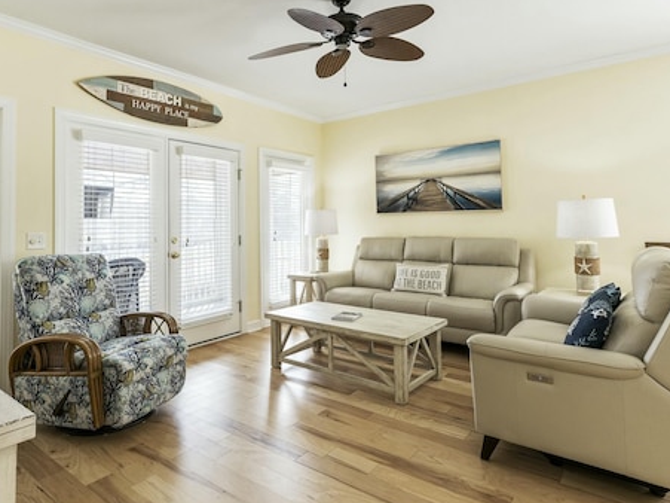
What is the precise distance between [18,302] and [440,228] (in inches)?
155

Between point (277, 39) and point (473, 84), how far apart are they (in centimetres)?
223

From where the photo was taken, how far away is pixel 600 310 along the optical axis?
2.09 meters

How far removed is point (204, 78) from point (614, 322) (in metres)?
3.63

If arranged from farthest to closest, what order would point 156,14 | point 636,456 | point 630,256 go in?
point 630,256 > point 156,14 > point 636,456

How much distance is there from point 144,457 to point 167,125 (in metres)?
2.68

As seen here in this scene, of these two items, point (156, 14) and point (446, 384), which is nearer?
point (156, 14)

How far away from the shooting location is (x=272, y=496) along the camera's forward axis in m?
1.80

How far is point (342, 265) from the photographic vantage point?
5.43 m

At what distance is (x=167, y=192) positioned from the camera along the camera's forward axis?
355cm

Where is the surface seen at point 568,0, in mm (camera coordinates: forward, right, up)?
(2758, 1478, 1612)

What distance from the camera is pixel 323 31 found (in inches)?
92.7

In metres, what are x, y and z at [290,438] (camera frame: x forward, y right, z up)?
(2.27, -0.26, -1.02)

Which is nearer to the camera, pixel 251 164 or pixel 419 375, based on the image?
pixel 419 375

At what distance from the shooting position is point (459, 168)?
4.51 meters

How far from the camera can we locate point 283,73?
3.74 m

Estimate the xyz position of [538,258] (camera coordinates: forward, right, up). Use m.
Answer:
(4.23, 1.95, -0.05)

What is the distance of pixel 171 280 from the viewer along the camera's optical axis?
3.61 meters

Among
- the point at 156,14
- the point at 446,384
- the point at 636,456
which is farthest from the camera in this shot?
the point at 446,384

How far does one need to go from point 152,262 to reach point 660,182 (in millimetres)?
4324

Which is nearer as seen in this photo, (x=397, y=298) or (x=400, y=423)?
(x=400, y=423)

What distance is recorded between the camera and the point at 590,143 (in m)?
3.92

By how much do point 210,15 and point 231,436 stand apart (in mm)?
2662
